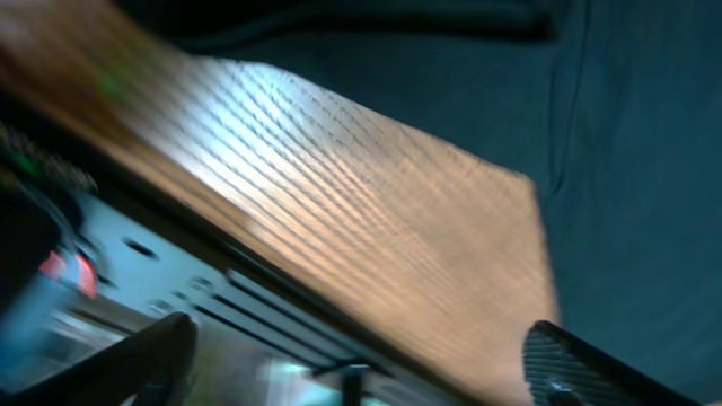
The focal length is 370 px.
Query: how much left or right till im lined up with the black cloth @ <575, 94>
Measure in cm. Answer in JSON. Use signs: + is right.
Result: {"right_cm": 8.7}
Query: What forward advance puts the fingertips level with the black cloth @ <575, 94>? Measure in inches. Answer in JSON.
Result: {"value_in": 3.2}
